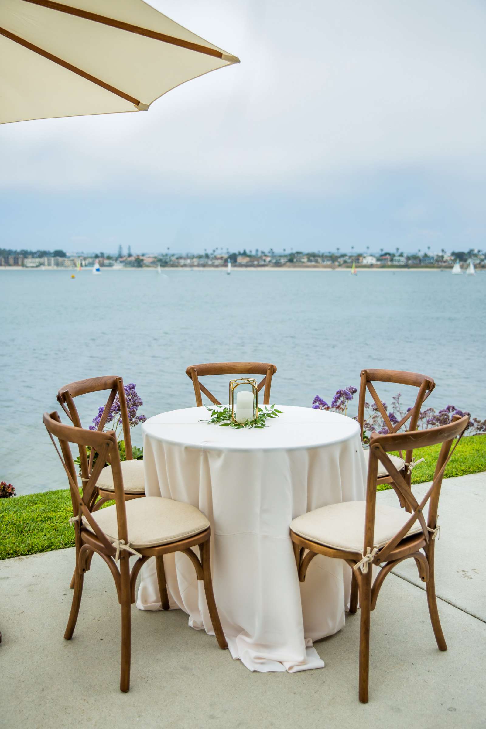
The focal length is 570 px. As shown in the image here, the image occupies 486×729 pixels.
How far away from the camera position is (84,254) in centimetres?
7156

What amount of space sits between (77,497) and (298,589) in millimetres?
993

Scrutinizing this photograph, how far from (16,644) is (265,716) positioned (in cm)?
113

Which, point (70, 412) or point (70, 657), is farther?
point (70, 412)

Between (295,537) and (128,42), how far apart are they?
2.14 metres

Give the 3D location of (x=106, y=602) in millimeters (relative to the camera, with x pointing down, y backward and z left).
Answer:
(1161, -2801, 665)

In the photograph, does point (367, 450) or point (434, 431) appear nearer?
point (434, 431)

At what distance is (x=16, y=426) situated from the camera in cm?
1128

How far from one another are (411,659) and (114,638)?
1.25m

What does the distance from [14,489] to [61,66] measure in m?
3.61

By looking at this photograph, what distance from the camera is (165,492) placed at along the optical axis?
263cm

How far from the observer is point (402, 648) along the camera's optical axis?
2.42 meters

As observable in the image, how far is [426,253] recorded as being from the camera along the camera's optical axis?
6875 centimetres

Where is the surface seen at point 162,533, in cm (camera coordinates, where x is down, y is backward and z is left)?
(66, -223, 31)

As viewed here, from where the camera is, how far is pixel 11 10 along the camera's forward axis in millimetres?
2242

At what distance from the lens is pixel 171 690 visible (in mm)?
2141

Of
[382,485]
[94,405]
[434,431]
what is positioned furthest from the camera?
[94,405]

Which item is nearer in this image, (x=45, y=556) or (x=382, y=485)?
(x=45, y=556)

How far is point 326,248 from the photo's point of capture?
62.3m

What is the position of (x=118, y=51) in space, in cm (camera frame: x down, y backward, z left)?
(-134, -245, 53)

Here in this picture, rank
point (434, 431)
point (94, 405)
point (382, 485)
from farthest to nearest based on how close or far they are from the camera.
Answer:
point (94, 405) > point (382, 485) > point (434, 431)

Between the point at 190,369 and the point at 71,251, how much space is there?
6451 centimetres

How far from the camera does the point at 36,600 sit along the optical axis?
9.17 ft
